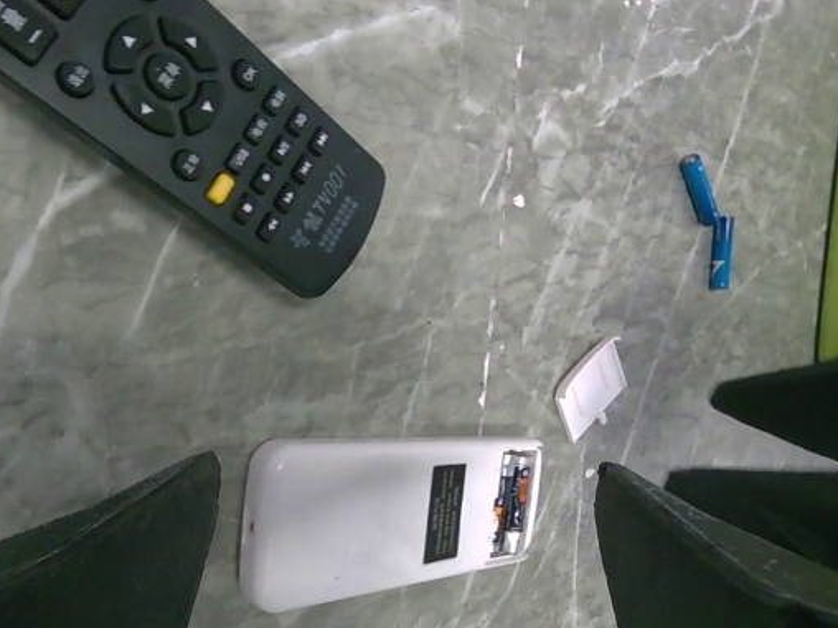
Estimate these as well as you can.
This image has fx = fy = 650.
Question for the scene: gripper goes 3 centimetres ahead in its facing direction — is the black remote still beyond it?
Yep
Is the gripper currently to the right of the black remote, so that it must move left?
Yep
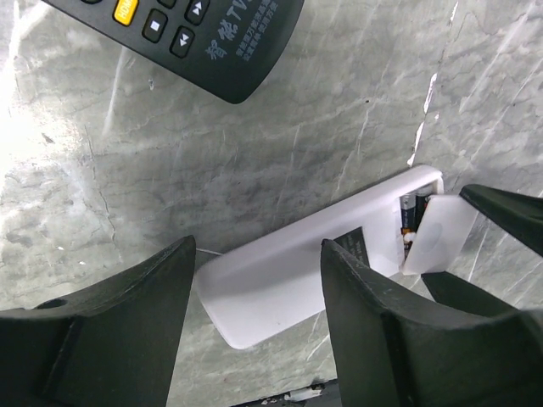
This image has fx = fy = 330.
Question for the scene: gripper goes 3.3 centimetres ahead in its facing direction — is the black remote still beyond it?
Nope
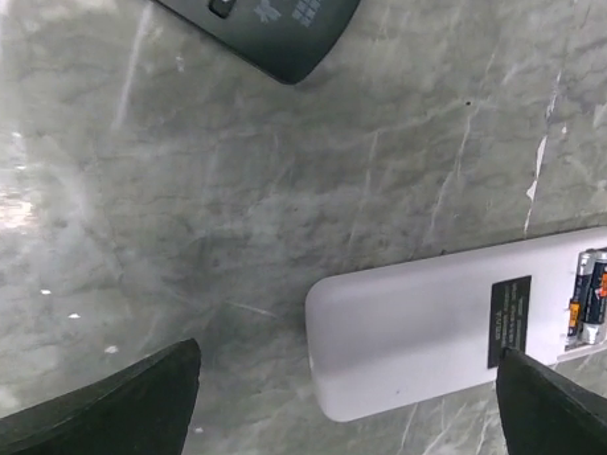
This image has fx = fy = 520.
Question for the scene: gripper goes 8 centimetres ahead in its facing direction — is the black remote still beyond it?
Nope
